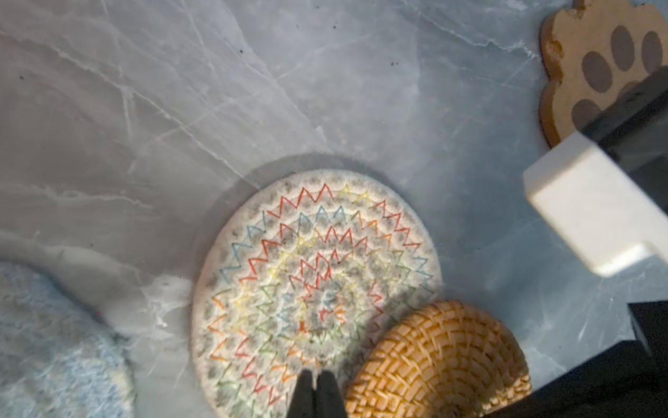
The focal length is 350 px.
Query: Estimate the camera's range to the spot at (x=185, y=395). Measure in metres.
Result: Maybe 0.132 metres.
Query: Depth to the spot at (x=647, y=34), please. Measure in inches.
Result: That's 8.6 inches.
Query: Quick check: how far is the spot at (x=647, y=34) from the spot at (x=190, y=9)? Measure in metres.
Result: Just about 0.259 metres.
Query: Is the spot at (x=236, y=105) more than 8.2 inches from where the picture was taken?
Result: no
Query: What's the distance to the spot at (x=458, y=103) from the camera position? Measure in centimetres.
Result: Looks like 17.6 centimetres.
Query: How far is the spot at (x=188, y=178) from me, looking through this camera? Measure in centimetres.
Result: That's 13.1 centimetres.
